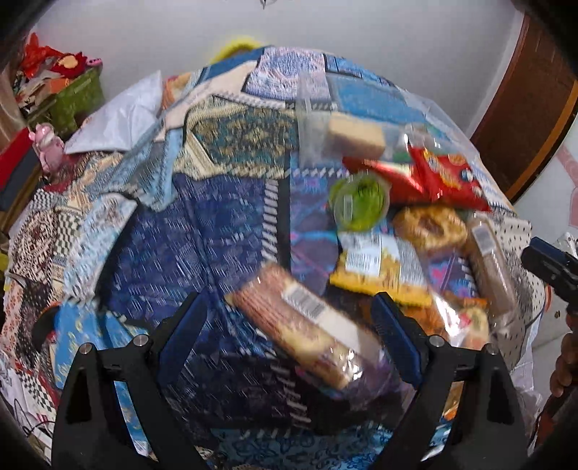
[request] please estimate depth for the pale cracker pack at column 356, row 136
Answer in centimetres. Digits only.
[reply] 21.7
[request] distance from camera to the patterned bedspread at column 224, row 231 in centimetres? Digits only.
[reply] 19.8
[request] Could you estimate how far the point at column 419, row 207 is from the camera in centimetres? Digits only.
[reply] 18.2
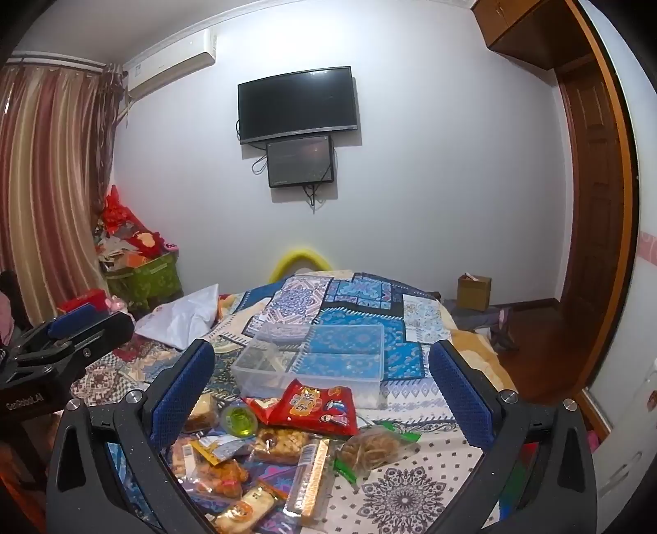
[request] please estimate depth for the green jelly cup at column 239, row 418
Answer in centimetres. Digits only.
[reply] 32.0
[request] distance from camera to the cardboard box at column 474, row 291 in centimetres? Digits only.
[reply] 125.9
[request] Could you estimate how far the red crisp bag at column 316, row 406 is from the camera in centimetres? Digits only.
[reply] 32.1
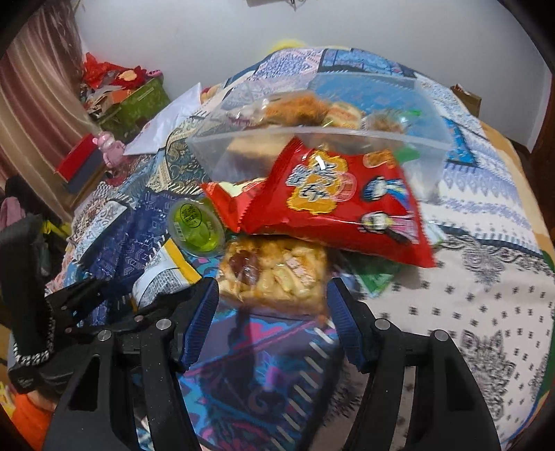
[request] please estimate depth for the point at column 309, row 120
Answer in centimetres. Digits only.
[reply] 17.8
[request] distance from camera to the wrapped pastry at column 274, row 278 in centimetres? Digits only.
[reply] 12.7
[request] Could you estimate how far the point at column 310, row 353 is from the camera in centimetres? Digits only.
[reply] 11.6
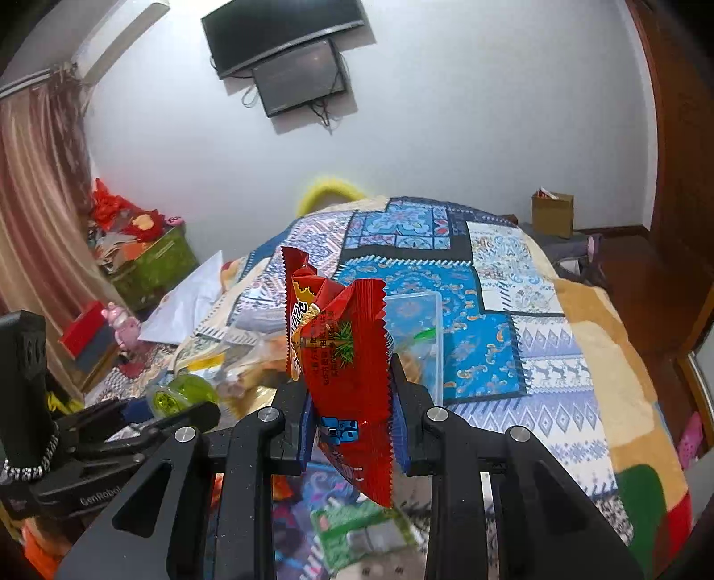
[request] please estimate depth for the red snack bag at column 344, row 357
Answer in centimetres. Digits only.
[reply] 8.8
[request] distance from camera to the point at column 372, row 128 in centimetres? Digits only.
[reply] 109.4
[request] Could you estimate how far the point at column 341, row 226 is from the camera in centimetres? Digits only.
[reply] 53.4
